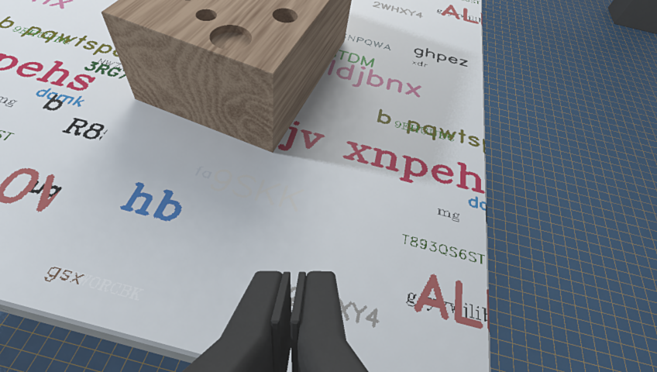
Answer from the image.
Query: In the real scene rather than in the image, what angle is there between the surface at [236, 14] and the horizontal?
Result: 0°
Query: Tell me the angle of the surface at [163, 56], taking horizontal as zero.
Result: 90°
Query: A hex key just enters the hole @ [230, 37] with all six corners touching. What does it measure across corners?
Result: 1.0 inches
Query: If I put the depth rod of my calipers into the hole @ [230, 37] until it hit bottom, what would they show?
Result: 0.2 inches
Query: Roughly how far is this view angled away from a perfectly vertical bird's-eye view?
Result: 35°
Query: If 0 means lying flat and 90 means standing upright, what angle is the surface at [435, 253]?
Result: 0°
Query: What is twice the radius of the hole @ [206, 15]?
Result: 0.5 inches
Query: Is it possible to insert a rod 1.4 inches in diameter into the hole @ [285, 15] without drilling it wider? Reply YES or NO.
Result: NO
